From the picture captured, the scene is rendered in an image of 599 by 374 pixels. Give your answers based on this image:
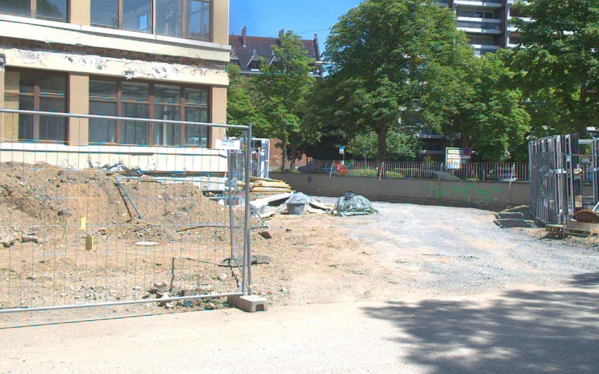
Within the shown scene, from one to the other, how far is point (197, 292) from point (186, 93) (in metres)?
21.0

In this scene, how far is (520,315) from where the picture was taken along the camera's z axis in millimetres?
7662

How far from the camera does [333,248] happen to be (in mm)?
13674

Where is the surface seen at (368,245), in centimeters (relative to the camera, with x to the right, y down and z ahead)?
(147, 120, 1484)

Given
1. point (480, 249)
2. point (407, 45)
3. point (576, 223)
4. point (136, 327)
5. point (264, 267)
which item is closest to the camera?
point (136, 327)

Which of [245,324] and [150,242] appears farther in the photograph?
[150,242]

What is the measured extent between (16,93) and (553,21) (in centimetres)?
2204

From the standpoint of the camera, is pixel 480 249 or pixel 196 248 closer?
pixel 196 248

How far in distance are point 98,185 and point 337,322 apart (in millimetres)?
10358

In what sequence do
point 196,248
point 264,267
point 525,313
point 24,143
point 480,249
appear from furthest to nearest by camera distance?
point 24,143
point 480,249
point 196,248
point 264,267
point 525,313

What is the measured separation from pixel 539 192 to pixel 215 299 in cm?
1480

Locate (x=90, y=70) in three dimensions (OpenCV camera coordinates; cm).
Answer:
(-777, -414, 2629)

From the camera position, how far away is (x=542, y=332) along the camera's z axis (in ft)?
22.5

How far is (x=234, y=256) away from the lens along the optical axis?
11.5 meters

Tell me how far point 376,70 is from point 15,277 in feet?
103

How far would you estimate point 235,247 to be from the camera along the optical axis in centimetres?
1370

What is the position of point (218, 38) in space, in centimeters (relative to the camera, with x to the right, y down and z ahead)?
(-340, -596, 2944)

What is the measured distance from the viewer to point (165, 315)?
24.6 feet

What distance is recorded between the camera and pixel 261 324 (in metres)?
7.15

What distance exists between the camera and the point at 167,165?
92.6ft

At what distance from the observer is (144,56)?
90.7ft

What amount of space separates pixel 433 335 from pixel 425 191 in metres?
26.2

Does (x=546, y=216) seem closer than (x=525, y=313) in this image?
No
